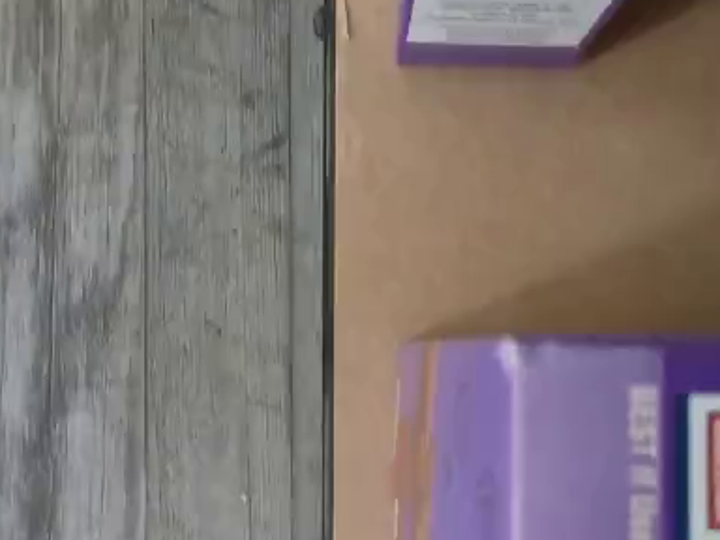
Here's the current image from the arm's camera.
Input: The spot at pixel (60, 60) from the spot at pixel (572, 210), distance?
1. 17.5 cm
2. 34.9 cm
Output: 1.
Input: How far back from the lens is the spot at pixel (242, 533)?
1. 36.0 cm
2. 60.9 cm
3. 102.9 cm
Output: 1.
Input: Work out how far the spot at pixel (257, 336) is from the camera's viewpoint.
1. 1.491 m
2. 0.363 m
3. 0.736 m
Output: 2.
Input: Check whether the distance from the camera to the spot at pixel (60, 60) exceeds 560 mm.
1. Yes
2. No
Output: 2.
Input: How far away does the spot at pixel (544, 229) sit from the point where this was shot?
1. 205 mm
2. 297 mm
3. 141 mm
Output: 2.
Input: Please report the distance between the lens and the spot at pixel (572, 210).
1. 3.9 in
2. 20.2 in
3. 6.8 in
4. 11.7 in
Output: 4.
